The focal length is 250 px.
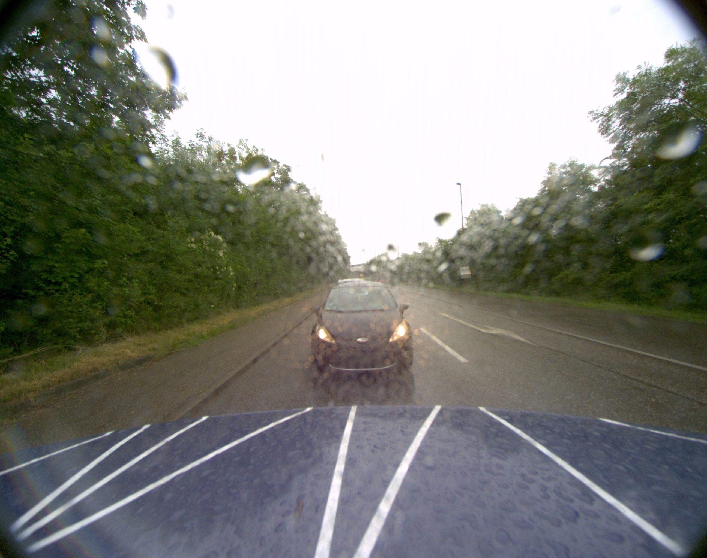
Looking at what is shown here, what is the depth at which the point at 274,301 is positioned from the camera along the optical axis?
53.2ft

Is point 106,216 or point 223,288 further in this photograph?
point 223,288

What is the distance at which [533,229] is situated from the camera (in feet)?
51.7

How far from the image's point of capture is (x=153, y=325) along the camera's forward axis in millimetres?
6575

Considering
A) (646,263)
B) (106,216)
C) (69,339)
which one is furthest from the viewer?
(646,263)

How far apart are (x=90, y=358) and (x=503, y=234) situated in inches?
875

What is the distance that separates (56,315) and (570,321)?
12.8 meters

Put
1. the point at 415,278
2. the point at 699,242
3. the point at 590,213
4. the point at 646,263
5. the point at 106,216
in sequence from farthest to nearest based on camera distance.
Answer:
1. the point at 415,278
2. the point at 590,213
3. the point at 646,263
4. the point at 699,242
5. the point at 106,216

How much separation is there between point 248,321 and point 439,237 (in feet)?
90.4

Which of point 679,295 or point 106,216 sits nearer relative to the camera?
point 106,216

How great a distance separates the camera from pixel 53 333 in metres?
4.39

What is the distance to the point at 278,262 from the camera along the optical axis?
18959 mm

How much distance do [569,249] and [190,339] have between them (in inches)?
725

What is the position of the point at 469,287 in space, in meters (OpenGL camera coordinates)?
(10.62, -0.50, -22.96)

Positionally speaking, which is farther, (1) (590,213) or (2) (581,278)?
(1) (590,213)

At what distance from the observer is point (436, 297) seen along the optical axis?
1787cm

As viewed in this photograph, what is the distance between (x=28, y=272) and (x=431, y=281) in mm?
35818

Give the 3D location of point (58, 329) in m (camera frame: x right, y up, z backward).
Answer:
(-5.37, -0.86, -4.51)

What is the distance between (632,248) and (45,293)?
18.5 meters

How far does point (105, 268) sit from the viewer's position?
5.45 meters

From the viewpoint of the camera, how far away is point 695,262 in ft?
25.8

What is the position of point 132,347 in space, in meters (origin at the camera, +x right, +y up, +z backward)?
(-5.09, -1.51, -5.68)

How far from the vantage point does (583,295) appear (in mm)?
11221
